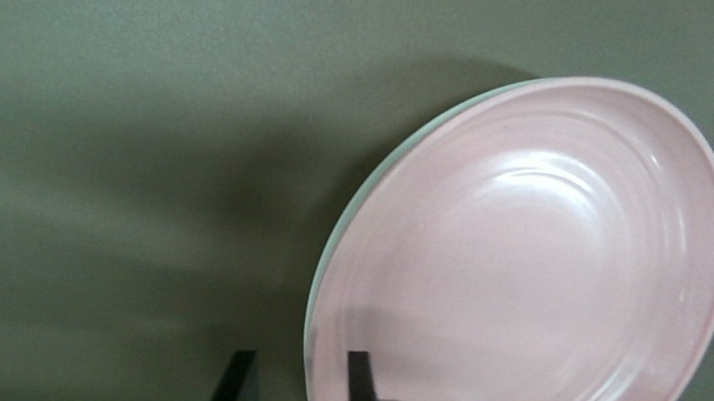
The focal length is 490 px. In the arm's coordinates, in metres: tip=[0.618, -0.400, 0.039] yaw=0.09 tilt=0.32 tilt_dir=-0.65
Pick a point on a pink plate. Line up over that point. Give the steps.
Pink plate: at (526, 268)
Where the gripper would land: (282, 318)
Error right in the picture ~ 0.104 m
Error up in the picture ~ 0.014 m
Picture right, in the arm's axes = (cos(yaw), sin(yaw)) = (cos(0.09), sin(0.09)) = (0.996, 0.090)
Picture up, in the arm's axes = (-sin(yaw), cos(yaw)) = (-0.090, 0.996)
Move = error right * picture right + error up * picture up = 0.104 * (0.996, 0.090) + 0.014 * (-0.090, 0.996) = (0.102, 0.023) m
Goal = tip + move = (0.618, -0.400) + (0.102, 0.023) = (0.720, -0.377) m
Length of the move = sqrt(0.102**2 + 0.023**2) = 0.105 m
Lined up before the move (within 0.02 m)? 0.105 >= 0.02, so no
